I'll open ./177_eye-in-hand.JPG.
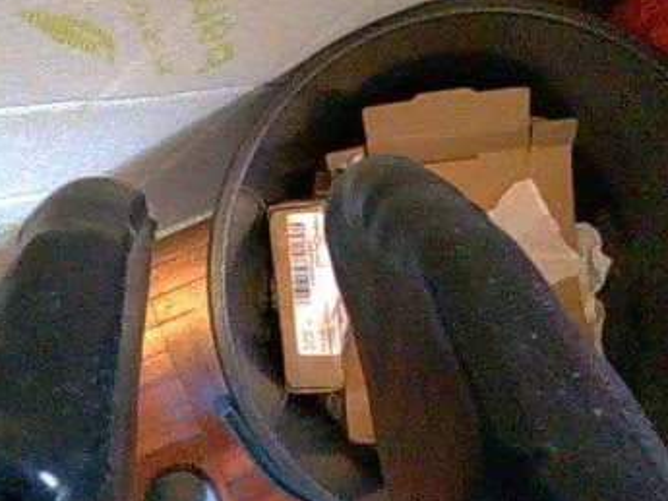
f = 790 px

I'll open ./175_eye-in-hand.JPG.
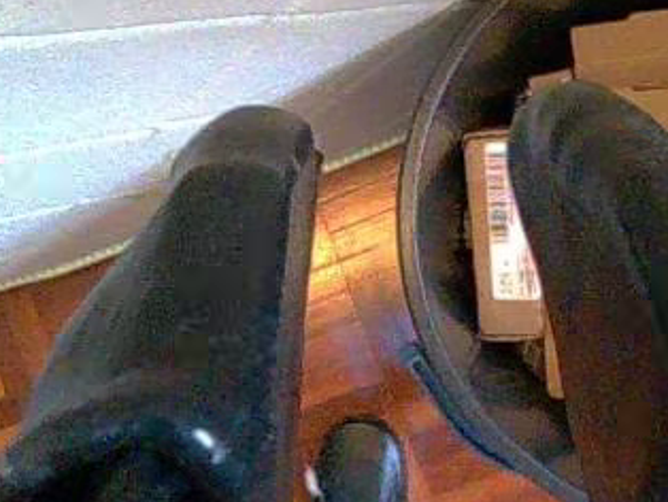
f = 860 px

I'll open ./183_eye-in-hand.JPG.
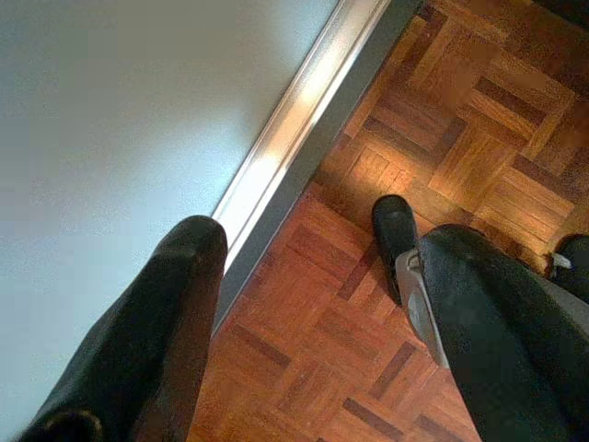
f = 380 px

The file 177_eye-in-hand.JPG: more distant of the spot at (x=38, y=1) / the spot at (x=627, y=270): the spot at (x=627, y=270)
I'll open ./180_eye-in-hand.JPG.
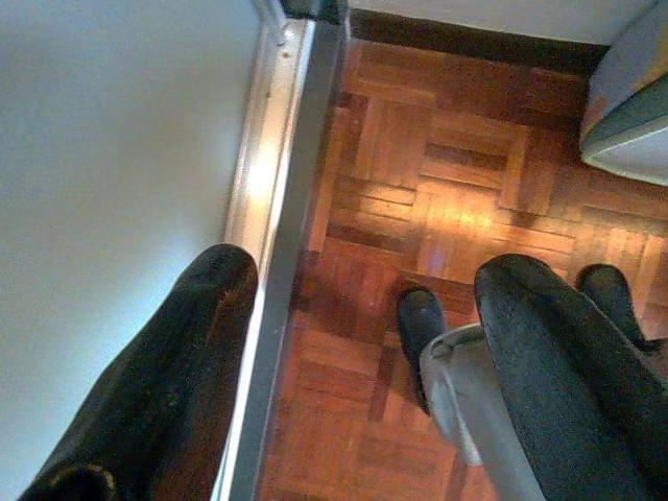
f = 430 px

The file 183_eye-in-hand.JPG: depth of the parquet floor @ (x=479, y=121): 60.4cm
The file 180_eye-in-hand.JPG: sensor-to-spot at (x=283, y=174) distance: 56.7cm
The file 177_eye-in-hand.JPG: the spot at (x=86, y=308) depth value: 6.6cm
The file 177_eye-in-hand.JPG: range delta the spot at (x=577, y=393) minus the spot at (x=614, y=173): -45.6cm
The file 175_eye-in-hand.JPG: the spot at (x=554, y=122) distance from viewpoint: 8.8cm
